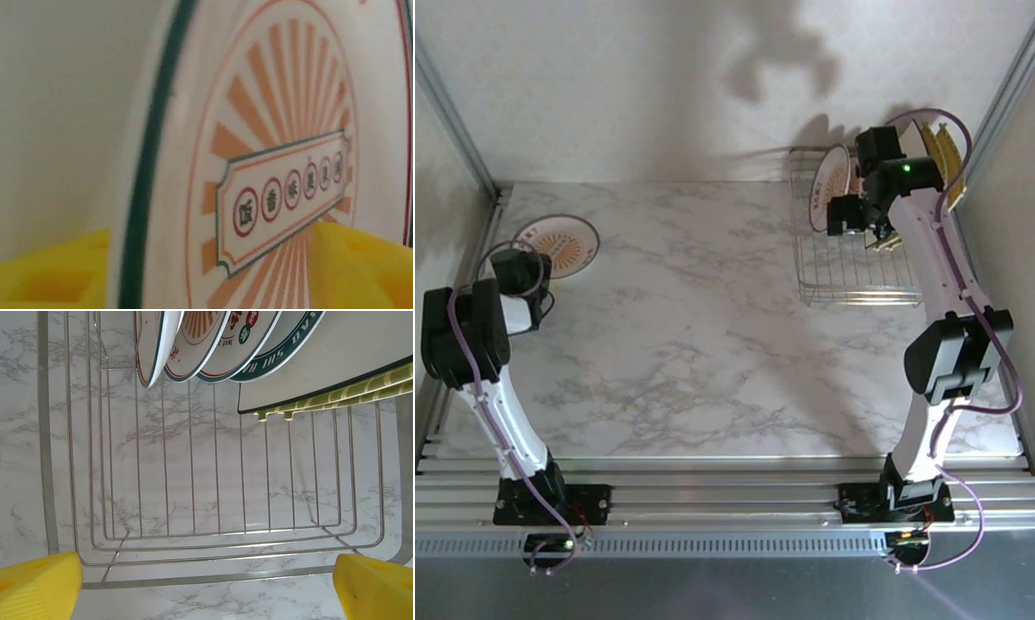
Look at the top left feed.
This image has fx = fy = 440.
With respect to the gripper tips, the lateral displacement of the single round plate @ <289, 153> is 1.6 cm right.
Looking through the camera, the single round plate @ <289, 153> is about 13.5 cm away.
